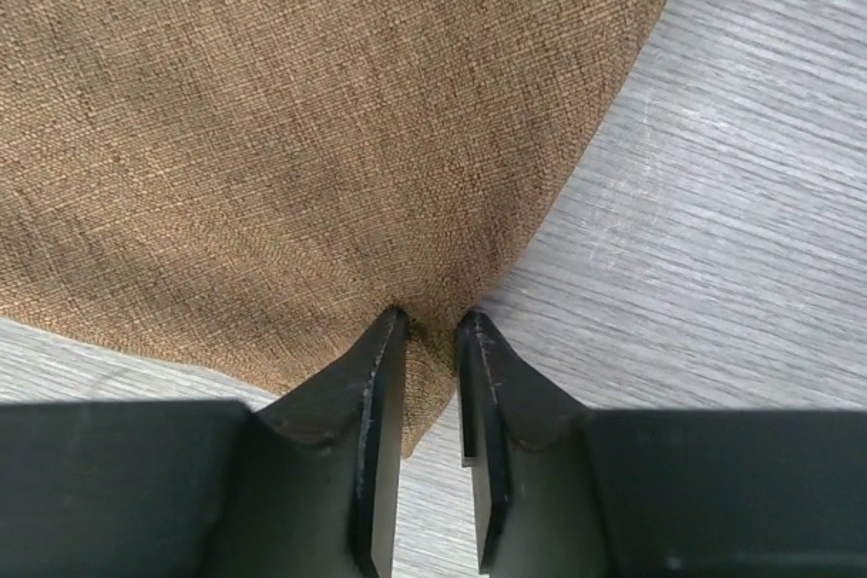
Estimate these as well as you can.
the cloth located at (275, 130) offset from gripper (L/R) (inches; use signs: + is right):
-1.4
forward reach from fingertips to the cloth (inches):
0.9
